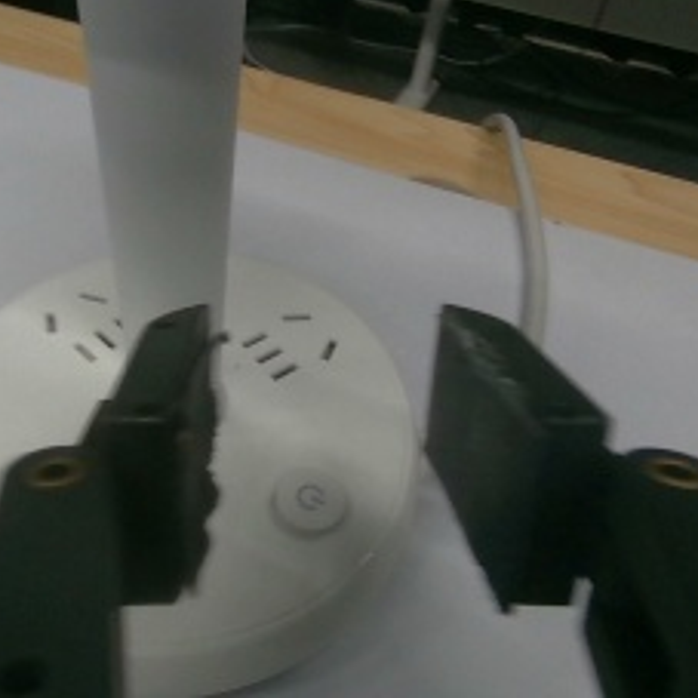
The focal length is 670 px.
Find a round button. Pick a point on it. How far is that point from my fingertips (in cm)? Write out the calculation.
Where the fingertips would meet: pixel (310, 367), depth ≈ 11.2 cm
Round button: pixel (309, 499), depth ≈ 14.4 cm
Forward = object depth - fingertip depth = 14.4 - 11.2 = 3.2 cm
Right of the fingertips ≈ 0.2 cm
Down from the fingertips ≈ 3.0 cm
Distance = √(forward² + right² + down²) = √(3.2² + 0.2² + 3.0²) = 4.4 cm
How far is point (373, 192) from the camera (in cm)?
28.0
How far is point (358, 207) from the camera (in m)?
0.27
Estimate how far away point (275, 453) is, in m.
0.15
